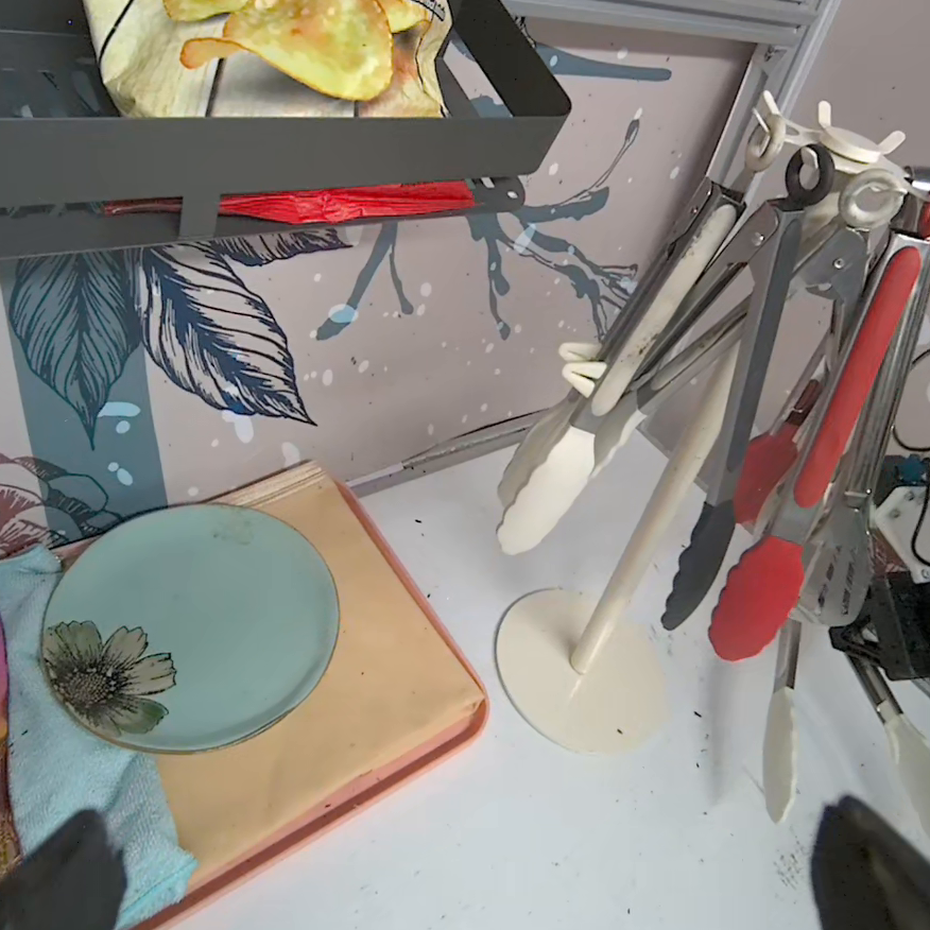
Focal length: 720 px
Of two statements, 'the green plate at x=194, y=607 is left of the centre' and 'the green plate at x=194, y=607 is right of the centre', which is false, the first or the second?
the second
To group a napkin with the green plate at x=194, y=607, which side of the photo, right or left, should it be placed on?
left
